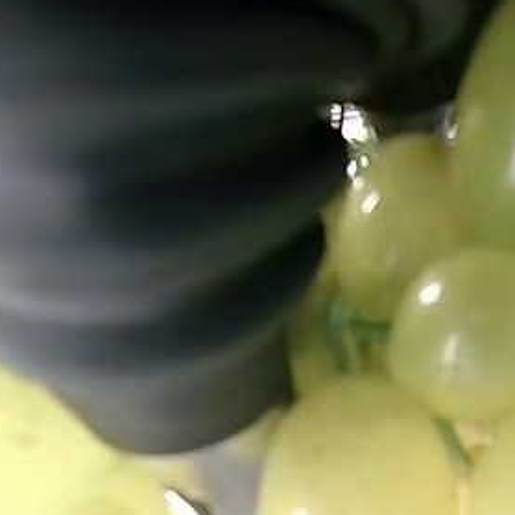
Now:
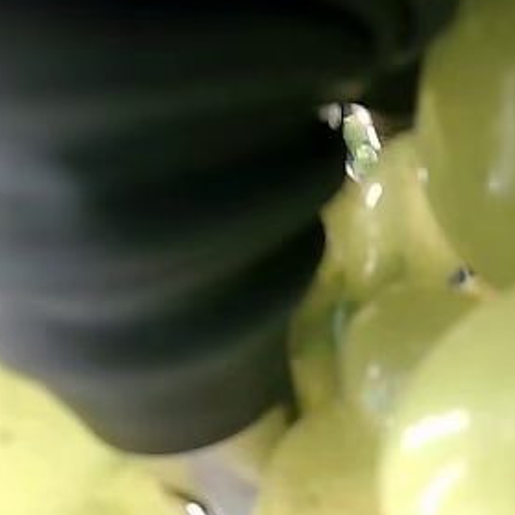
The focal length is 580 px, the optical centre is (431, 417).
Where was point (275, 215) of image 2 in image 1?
on the gripper
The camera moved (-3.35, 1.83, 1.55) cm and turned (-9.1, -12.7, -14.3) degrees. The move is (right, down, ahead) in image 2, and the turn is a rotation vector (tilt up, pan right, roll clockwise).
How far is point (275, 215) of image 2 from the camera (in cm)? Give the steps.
In image 1: it moves with the camera, so can't triangulate
Estimated depth ≈ 5.8 cm
